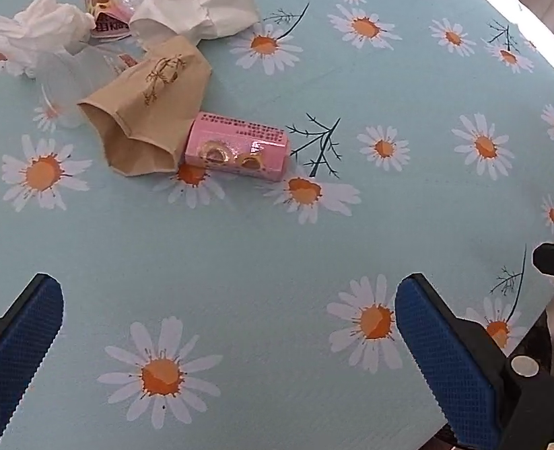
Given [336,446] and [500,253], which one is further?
[500,253]

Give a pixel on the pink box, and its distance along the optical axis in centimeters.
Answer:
(237,145), 24.9 centimeters

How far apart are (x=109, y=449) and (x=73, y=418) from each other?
0.027 m

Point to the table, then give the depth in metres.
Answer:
[363, 75], 0.327 metres

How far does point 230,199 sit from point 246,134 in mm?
44

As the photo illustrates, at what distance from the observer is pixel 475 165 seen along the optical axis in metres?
0.313

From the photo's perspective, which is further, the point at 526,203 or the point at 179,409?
the point at 526,203

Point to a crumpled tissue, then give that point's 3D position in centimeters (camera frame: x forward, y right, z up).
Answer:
(37, 34), at (22.1, -15.9, 12.4)

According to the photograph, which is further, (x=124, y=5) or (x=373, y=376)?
(x=124, y=5)

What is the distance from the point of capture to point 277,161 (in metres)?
0.251

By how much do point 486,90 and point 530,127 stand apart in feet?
0.195

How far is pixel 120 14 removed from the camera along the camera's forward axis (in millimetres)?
278

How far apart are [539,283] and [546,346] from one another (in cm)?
37.7

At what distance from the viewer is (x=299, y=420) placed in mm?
225

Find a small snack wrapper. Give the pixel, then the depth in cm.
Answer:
(104, 11), 26.9 cm

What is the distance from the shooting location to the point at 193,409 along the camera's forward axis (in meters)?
0.217

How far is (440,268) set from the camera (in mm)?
275

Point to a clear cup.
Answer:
[68, 88]

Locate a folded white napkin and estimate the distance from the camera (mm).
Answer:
[198,13], 279 mm

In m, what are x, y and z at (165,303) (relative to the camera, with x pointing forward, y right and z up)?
(0.236, -0.064, -0.048)

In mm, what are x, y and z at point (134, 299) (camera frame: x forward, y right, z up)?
(233, -83, -46)

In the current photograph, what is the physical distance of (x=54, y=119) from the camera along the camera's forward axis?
0.264 m

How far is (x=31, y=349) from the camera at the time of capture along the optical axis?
9.0 cm
